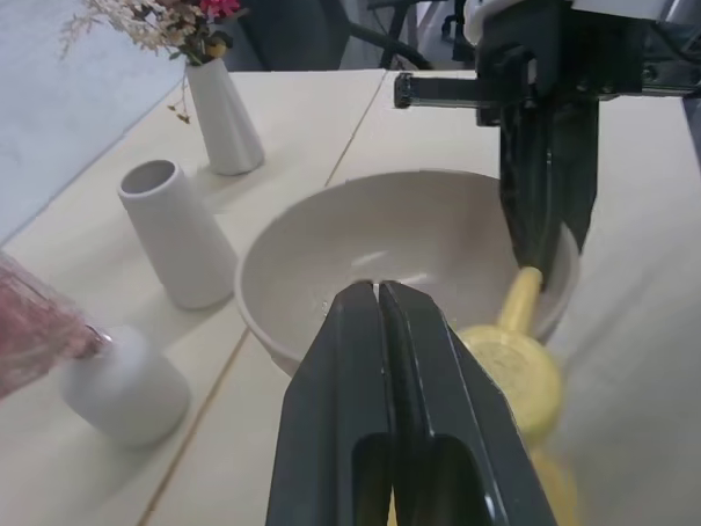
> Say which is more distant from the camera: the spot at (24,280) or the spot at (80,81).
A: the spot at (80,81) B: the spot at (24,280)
A
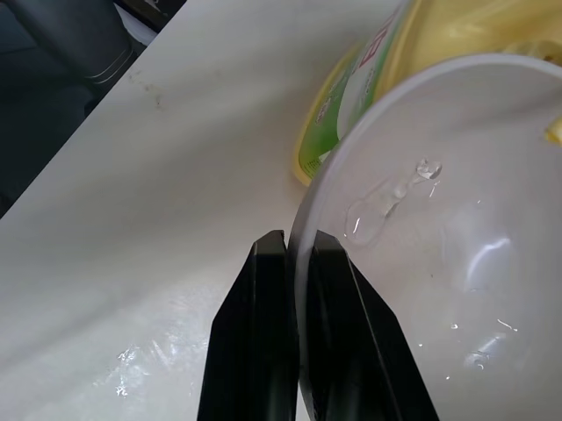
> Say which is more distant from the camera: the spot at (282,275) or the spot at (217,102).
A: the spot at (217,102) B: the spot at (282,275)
A
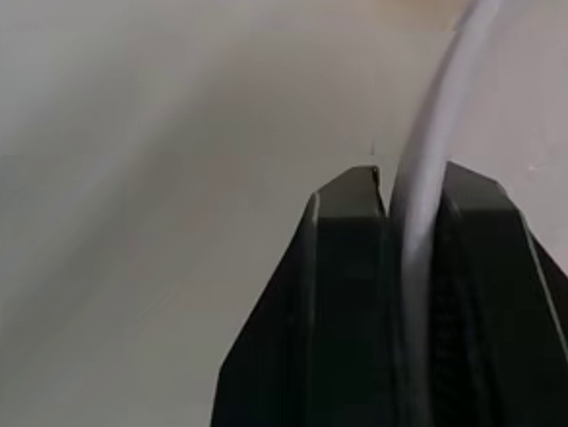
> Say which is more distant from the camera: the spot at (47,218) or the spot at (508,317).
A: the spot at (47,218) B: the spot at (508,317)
A
